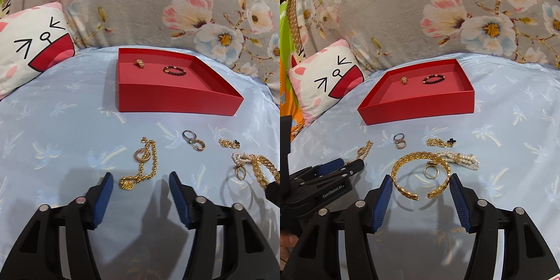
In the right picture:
From the camera, the red tray at (x=420, y=110) is more distant than the surface at (x=327, y=203) by fifteen centimetres.
Of the surface at (x=382, y=205) and the surface at (x=498, y=49), the shallower in depth is the surface at (x=382, y=205).
In camera coordinates, the surface at (x=369, y=202) has a depth of eight centimetres.
Taking depth into account, the surface at (x=401, y=100) and the surface at (x=382, y=205) are nineteen centimetres apart.
The surface at (x=388, y=232) appears at a camera distance of thirteen centimetres.
Checking the surface at (x=445, y=254) against the surface at (x=401, y=100), the one with less depth is the surface at (x=445, y=254).
